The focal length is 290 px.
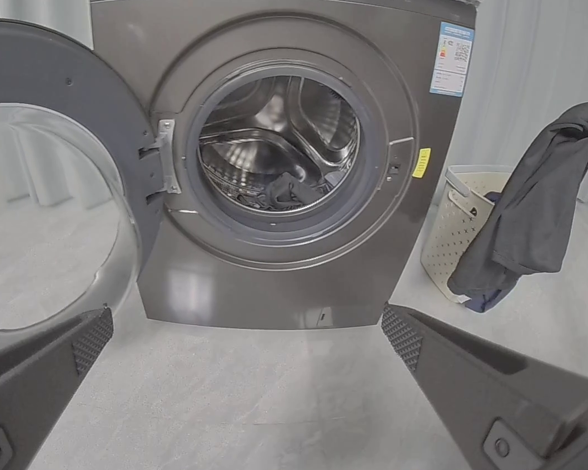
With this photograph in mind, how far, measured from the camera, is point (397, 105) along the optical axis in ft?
1.378

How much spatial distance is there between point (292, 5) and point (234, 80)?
5.19 inches

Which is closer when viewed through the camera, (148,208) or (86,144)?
(86,144)

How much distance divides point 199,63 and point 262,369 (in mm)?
651

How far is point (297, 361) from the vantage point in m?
0.695

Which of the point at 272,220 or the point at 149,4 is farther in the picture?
the point at 272,220

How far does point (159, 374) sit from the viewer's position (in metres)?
0.606

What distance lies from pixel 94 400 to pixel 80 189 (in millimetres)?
782

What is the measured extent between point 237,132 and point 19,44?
0.565 metres

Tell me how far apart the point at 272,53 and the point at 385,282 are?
0.542 meters

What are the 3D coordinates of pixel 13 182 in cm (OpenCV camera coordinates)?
(-114.5, -15.2, 83.4)

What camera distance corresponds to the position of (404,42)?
13.78 inches

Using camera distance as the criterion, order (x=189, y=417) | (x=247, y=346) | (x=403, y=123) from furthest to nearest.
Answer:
(x=247, y=346), (x=189, y=417), (x=403, y=123)

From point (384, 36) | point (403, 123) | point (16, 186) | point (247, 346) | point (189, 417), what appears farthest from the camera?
point (16, 186)

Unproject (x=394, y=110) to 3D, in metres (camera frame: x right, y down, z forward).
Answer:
(0.167, -0.190, 0.426)

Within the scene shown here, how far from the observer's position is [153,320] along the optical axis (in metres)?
0.705

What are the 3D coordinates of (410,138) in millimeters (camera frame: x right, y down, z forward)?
(201, -153, 458)

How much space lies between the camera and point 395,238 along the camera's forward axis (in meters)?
0.587

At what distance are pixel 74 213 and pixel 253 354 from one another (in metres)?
0.869

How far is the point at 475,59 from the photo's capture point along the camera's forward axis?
0.876 m

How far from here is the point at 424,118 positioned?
43.1 cm

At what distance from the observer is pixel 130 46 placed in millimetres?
302
